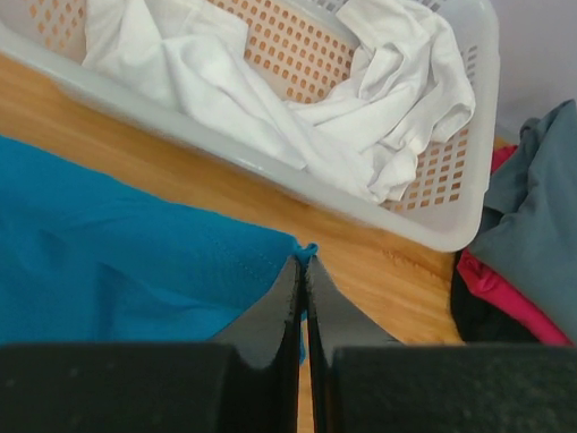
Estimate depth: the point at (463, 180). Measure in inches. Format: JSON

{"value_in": 13.2}

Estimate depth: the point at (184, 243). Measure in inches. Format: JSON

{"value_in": 8.3}

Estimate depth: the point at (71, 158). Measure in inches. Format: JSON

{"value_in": 12.4}

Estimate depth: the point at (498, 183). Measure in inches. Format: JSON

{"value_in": 16.3}

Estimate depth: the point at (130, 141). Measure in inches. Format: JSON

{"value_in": 13.2}

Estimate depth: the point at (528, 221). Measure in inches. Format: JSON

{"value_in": 13.9}

